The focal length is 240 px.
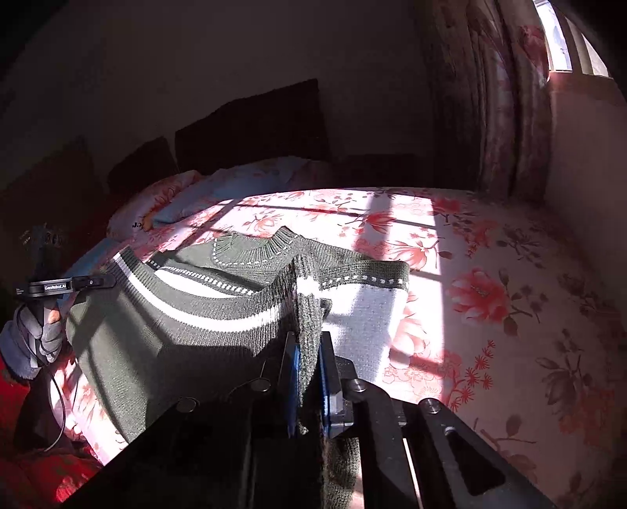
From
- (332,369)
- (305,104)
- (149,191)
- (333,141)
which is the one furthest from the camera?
(333,141)

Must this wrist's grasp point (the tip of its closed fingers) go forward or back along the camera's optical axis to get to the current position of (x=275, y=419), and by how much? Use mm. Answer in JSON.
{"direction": "back", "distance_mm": 63}

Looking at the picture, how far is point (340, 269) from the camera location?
237mm

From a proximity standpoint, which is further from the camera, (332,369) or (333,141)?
(333,141)

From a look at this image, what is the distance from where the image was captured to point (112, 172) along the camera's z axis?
2379 mm

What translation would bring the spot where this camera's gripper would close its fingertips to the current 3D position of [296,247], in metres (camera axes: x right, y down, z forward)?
(-0.016, -0.068, 0.176)

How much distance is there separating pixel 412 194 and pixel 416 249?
18.9cm

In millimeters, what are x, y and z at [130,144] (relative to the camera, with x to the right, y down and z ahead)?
(-2225, -1598, 2079)

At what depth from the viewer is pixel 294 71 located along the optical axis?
1254 mm

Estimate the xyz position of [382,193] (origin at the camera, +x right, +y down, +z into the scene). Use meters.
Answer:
(0.143, -0.154, 0.436)

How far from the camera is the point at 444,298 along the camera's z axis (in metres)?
0.21

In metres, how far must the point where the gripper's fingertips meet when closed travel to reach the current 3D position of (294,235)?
0.21

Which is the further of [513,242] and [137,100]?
[137,100]

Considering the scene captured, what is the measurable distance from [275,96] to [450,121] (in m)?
1.21

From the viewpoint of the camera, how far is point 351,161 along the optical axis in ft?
4.93

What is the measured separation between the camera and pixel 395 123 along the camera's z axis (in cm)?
129.1

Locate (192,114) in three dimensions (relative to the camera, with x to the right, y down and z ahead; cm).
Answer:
(-106.2, -145.0, 168.4)

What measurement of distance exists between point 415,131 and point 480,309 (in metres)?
1.53

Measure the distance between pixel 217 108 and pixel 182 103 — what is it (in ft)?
1.49

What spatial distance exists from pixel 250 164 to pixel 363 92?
88.8 cm

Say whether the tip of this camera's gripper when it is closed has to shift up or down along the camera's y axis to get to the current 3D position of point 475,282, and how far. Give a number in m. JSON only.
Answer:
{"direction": "up", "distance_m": 0.026}

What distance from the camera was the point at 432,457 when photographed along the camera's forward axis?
0.149 ft

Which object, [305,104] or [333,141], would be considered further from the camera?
[333,141]

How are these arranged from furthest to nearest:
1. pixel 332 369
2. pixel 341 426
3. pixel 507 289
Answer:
pixel 507 289 → pixel 332 369 → pixel 341 426

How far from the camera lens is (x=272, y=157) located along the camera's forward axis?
64.93 inches

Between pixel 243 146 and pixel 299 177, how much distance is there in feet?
2.46

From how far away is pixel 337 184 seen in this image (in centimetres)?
145.9
